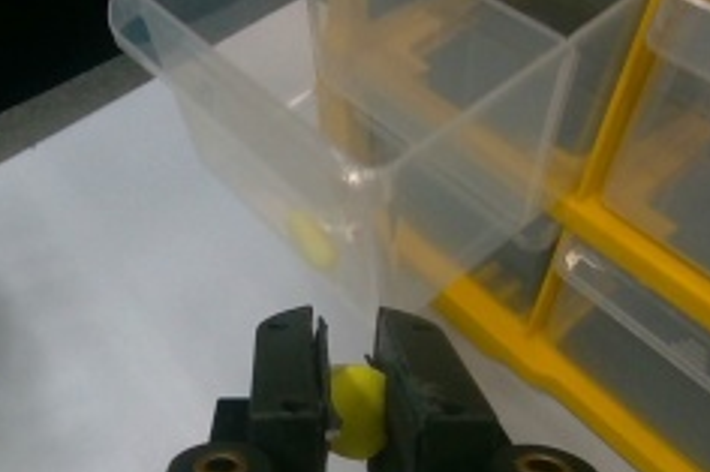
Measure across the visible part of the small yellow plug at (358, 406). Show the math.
Physical span ≈ 1.4 cm
Edges: (358, 365), (358, 458)
Span in the image = 458 - 365 = 93 px
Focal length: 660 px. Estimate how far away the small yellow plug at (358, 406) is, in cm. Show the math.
Distance from the camera = focal length · physical span / span in the image = 660 · 1.4 / 93 = 9.9 cm
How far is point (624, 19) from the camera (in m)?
0.167
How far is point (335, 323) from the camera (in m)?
0.360
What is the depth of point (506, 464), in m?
0.072
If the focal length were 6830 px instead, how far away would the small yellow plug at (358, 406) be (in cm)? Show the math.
Distance from the camera = focal length · physical span / span in the image = 6830 · 1.4 / 93 = 102.8 cm
